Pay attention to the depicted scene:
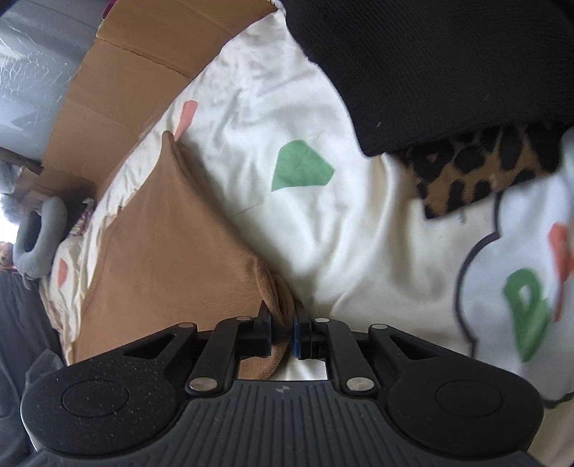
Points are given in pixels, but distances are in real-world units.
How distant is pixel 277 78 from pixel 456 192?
21.1 centimetres

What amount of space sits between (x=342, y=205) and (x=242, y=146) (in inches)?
5.05

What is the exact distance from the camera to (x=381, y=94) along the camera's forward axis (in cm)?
11.1

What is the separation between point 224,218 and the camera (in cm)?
22.5

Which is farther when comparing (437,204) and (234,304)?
(234,304)

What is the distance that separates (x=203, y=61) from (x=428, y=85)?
0.424m

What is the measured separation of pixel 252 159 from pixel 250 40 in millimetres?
200

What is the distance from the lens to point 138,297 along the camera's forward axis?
280 millimetres

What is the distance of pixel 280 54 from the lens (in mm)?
243

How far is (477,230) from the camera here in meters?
0.111

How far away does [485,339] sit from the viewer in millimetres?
98

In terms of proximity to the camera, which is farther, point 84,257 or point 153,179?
point 84,257

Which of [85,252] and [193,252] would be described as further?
[85,252]

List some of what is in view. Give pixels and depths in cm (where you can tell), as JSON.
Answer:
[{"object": "white printed garment", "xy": [520, 287]}, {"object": "cream cover", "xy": [287, 107], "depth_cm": 21.6}, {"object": "black garment", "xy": [448, 64], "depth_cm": 8.5}]

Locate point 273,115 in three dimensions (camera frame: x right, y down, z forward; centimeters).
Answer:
(-1.0, -11.6, 22.5)

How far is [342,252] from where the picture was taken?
0.519 feet

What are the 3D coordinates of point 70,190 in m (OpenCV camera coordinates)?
(-0.687, -0.167, 0.643)

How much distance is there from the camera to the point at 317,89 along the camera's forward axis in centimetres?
19.7
